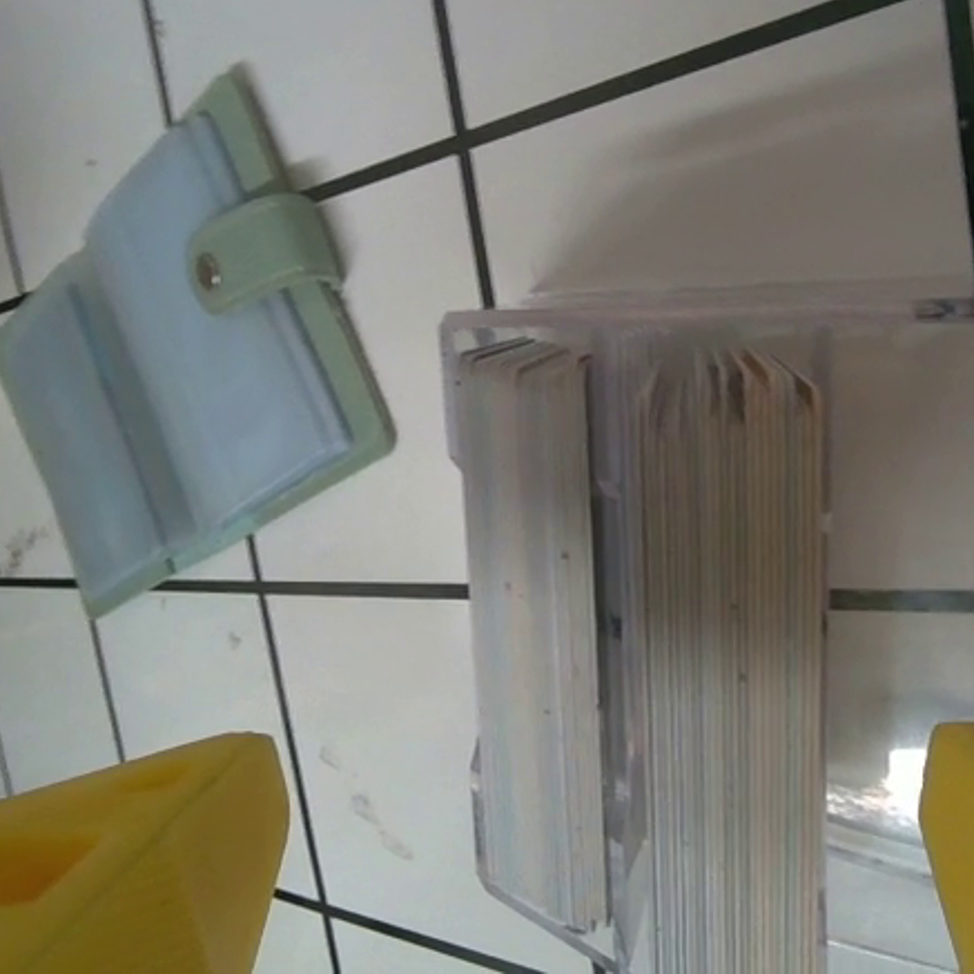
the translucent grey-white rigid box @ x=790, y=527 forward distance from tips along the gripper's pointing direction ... 34mm
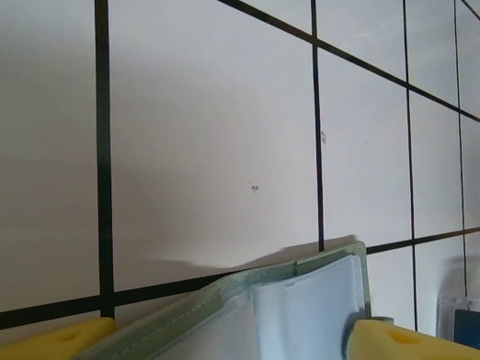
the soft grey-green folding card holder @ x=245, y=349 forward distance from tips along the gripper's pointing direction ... 14mm
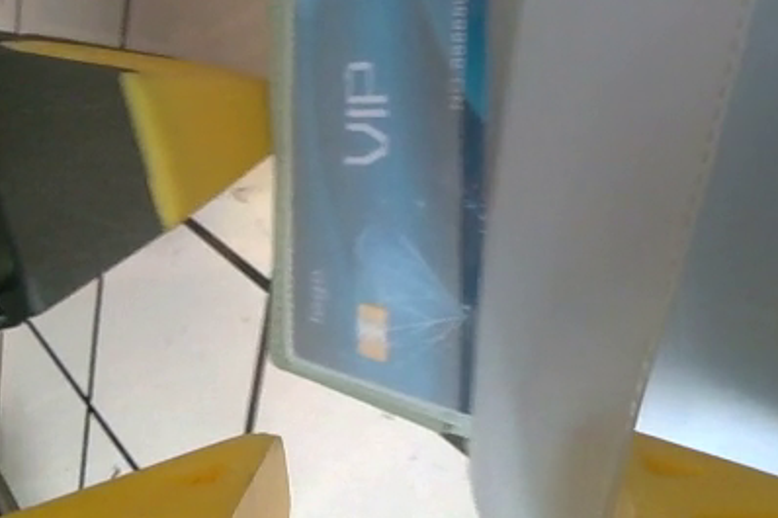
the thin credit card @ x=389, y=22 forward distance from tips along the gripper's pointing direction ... 78mm
